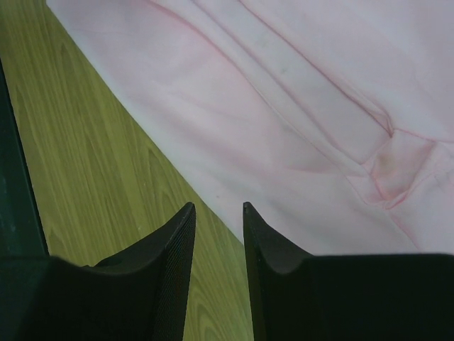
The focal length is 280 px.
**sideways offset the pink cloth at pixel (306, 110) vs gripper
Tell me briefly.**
Close to 3 inches to the right.

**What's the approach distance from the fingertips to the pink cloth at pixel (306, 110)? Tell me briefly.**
4 inches.

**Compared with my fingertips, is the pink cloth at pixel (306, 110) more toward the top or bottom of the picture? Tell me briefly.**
The pink cloth at pixel (306, 110) is closer to the top edge than the fingertips.

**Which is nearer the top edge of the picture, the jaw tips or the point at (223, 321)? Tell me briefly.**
The jaw tips are closer to the top edge than the point at (223, 321).

